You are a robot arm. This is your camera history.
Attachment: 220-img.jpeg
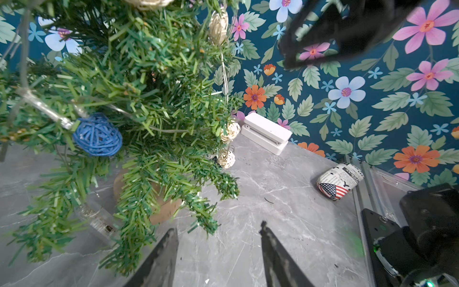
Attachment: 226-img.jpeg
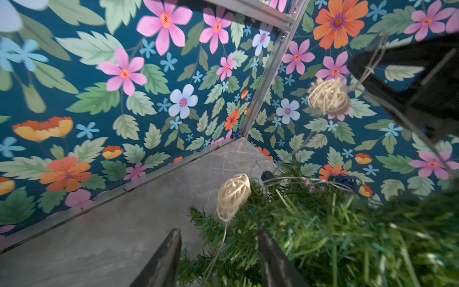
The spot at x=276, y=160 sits 67.4 centimetres from the camera.
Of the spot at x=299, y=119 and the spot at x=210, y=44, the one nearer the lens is the spot at x=210, y=44.
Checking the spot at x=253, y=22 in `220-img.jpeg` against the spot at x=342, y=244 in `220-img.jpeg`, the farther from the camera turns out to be the spot at x=253, y=22 in `220-img.jpeg`.
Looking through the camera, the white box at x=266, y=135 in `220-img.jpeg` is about 48.5 centimetres away.
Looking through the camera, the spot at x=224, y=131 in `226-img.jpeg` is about 63.2 centimetres away.
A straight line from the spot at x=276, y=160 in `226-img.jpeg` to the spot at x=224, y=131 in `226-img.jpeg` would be 24.8 centimetres long.
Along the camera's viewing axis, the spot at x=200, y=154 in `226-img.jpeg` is 56.4 centimetres out.
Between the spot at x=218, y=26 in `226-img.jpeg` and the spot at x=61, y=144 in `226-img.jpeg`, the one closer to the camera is the spot at x=61, y=144 in `226-img.jpeg`.
